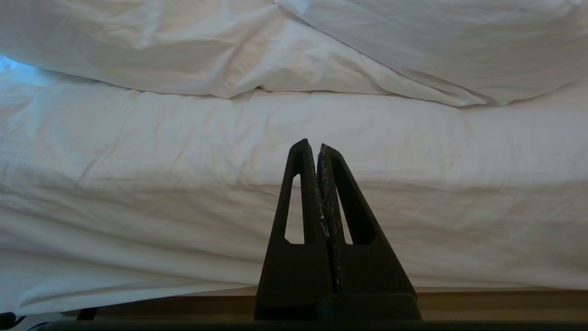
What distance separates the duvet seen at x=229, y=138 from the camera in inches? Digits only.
14.2
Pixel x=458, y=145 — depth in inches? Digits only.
14.4
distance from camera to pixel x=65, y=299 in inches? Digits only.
18.1
